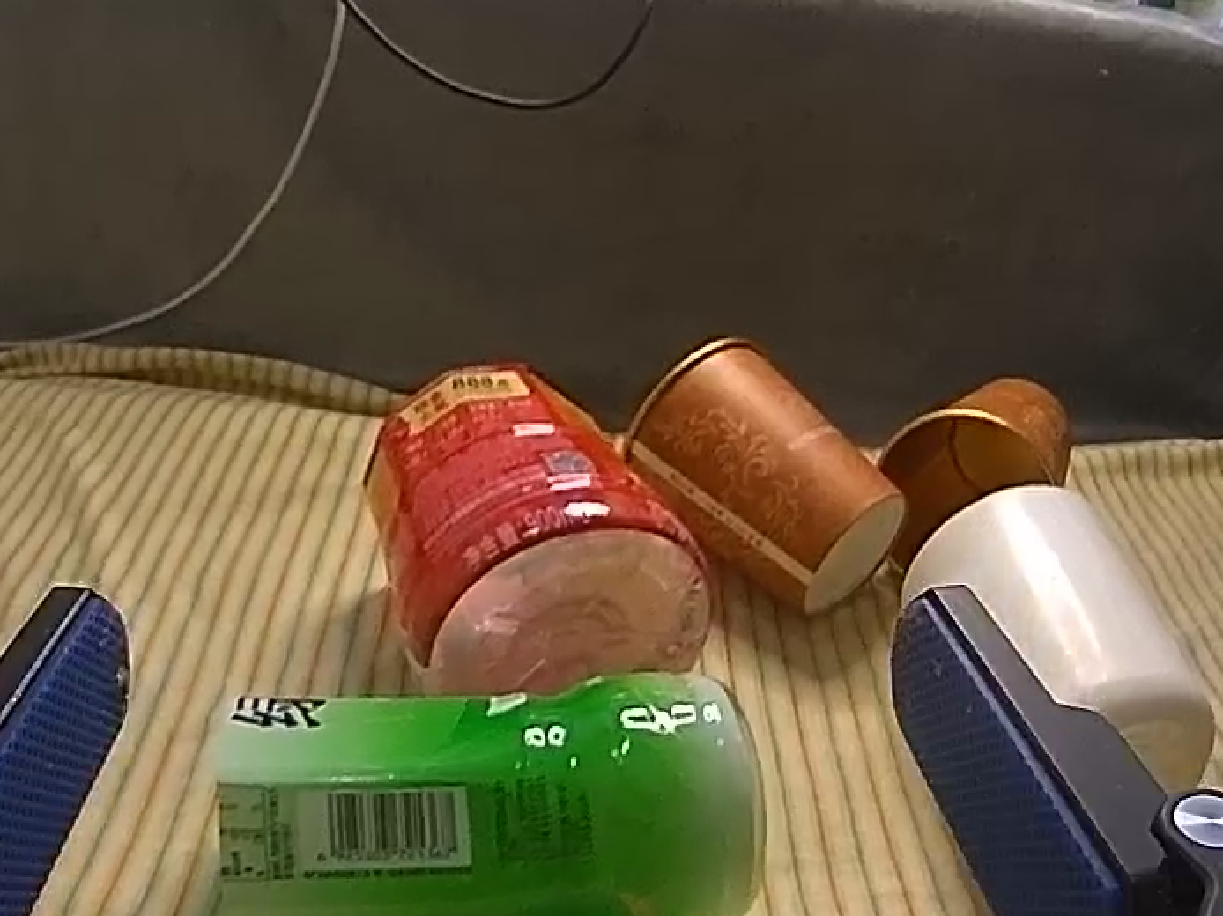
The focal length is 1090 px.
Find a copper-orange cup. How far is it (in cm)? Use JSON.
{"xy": [779, 495], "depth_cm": 33.6}
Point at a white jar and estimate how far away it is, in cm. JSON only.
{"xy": [1035, 550], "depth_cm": 27.2}
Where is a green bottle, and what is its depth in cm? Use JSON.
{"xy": [594, 812], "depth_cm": 20.7}
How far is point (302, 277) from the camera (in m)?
0.487
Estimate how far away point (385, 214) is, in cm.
47.5
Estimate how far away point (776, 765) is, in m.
0.287
